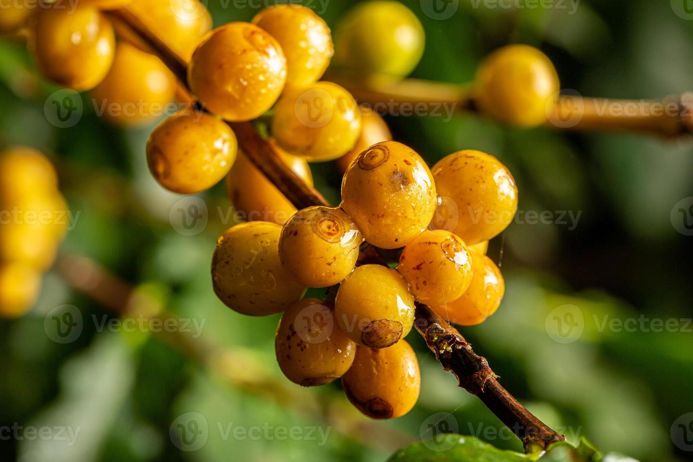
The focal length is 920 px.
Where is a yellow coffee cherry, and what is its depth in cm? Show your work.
Position in the image: (389, 194)
Endpoints: (383, 143), (395, 248)
Apparent size = √((395 − 383)² + (248 − 143)²) = 106 px
True size ≈ 1.5 cm
Distance = focal length × true size / apparent size = 920 × 1.5 / 106 = 13.0 cm
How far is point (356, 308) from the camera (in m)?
0.131
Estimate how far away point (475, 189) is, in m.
0.143
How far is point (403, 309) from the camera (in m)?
0.133
